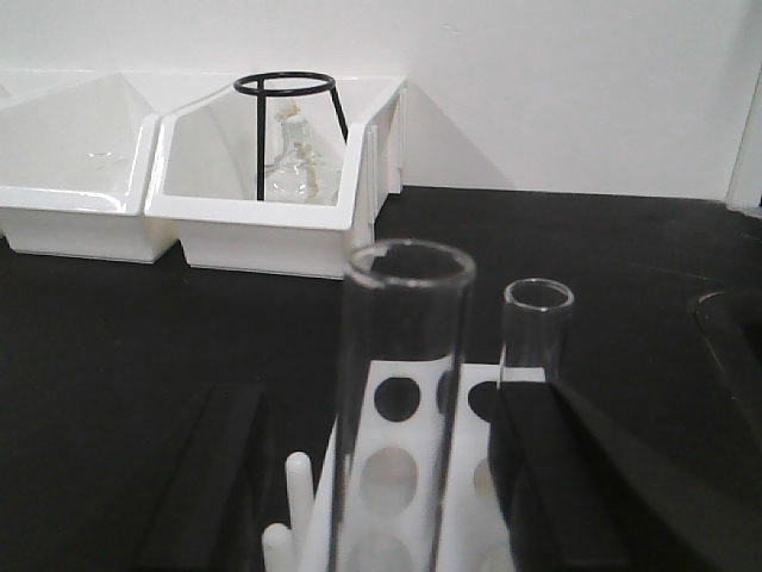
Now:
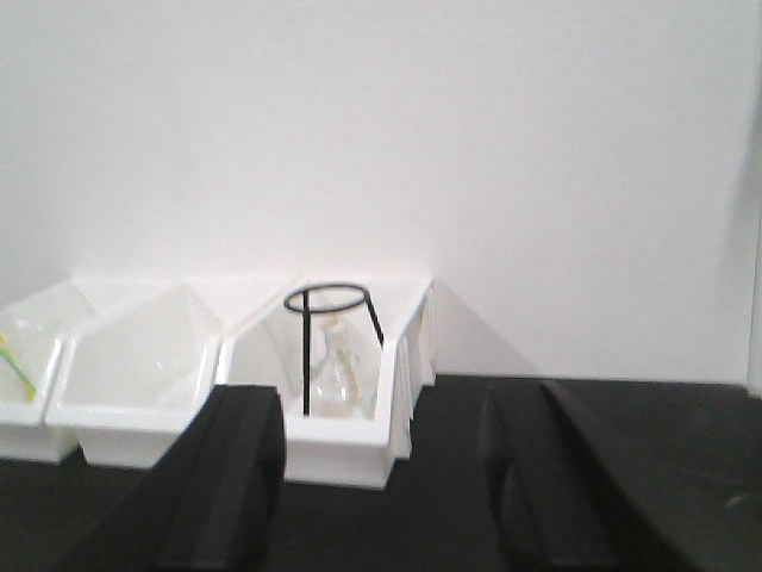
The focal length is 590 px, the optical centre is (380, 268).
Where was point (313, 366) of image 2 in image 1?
[269, 161]
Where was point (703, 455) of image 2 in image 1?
[677, 258]
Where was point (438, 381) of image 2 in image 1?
[405, 191]
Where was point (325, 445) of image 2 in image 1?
[281, 233]
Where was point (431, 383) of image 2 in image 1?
[398, 190]
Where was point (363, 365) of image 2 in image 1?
[325, 162]
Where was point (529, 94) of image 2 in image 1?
out of view
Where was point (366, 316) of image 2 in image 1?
[329, 104]
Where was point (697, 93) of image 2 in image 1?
out of view
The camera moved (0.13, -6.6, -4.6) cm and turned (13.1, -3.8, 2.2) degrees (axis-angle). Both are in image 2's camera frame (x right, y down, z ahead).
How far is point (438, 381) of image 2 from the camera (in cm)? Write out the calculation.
In image 1: (405, 191)
Lens distortion: small
Corrected for the turn = (405, 191) rotated by (-13.1, 3.8, -2.2) degrees = (444, 325)
Shift in y = 325 - 381 = -56 px
Pixels from centre = 325 - 268 = 57 px
Depth = (focal length * move down - pixels from centre * move ahead) / shift = (590 * (-6.6) - 57 * (-4.6)) / (-56) = (-3894 - (-262.2)) / (-56) = -3631.8 / (-56) = 64.9 cm
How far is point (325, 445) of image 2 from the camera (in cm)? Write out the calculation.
In image 1: (281, 233)
Lens distortion: small
Corrected for the turn = (281, 233) rotated by (-13.1, 3.8, -2.2) degrees = (321, 372)
Shift in y = 372 - 445 = -73 px
Pixels from centre = 372 - 268 = 104 px
Depth = (focal length * move down - pixels from centre * move ahead) / shift = (590 * (-6.6) - 104 * (-4.6)) / (-73) = (-3894 - (-478.4)) / (-73) = -3415.6 / (-73) = 46.8 cm
